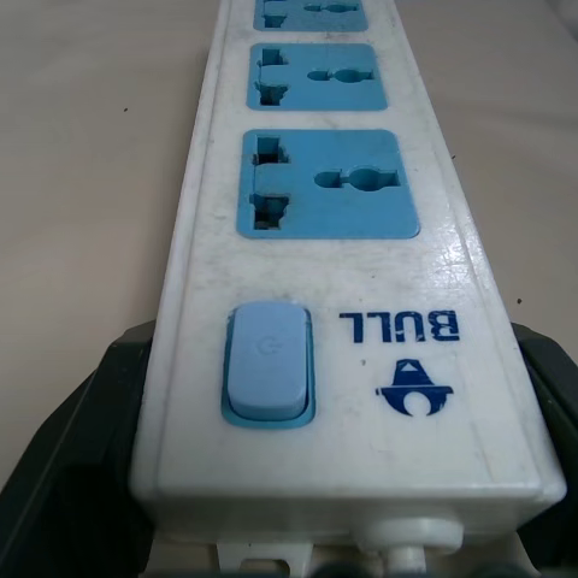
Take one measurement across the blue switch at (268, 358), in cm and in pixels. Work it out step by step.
Real span ≈ 1.8 cm
Edge pixels: (268, 301), (268, 428)
Apparent span = 428 - 301 = 127 px
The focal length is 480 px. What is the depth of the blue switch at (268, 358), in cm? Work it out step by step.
Depth = focal length * real span / apparent span = 480 * 1.8 / 127 = 6.8 cm
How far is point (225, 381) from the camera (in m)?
0.066
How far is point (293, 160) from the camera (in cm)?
9.4
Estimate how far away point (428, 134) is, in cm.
10.1
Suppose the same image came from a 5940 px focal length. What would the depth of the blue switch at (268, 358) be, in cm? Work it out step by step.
Depth = focal length * real span / apparent span = 5940 * 1.8 / 127 = 84.2 cm
